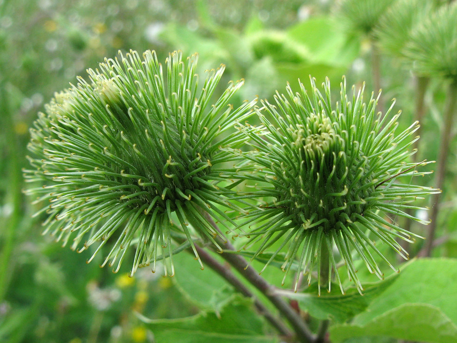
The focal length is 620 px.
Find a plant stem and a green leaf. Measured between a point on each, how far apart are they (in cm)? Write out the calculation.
Plant stem: pixel (242, 290), depth ~ 11.2 cm
Green leaf: pixel (339, 300), depth ~ 10.0 cm
Offset in the image plane ~ 1.5 cm
Depth offset = 11.2 - 10.0 = 1.2 cm
Total distance = sqrt(offset in the image plane**2 + depth offset**2) = sqrt(1.5**2 + 1.2**2) = 1.9 cm
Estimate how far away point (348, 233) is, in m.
0.092
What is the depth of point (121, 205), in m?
0.098
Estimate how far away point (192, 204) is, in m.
0.099
